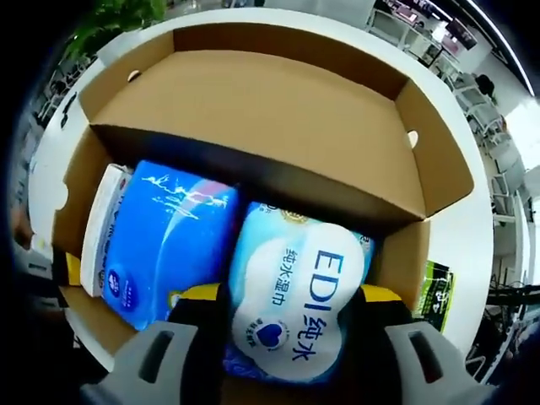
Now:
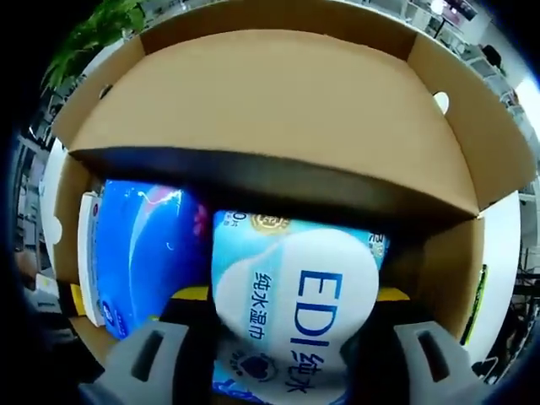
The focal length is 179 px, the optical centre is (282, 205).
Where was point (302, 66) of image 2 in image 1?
[311, 101]
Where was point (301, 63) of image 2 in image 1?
[310, 99]
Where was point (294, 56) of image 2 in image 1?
[306, 91]
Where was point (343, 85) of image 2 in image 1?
[337, 120]
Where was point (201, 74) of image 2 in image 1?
[237, 92]
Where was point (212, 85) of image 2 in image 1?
[249, 105]
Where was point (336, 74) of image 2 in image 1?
[333, 110]
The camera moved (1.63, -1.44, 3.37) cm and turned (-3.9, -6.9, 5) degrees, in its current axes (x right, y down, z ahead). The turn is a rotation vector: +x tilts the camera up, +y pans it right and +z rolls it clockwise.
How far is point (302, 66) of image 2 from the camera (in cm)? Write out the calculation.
In image 1: (311, 101)
Lens distortion: too large to triangulate
Depth by eye: about 6.6 cm
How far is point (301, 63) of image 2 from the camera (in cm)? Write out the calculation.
In image 1: (310, 99)
Lens distortion: too large to triangulate
Depth by eye: about 6.8 cm
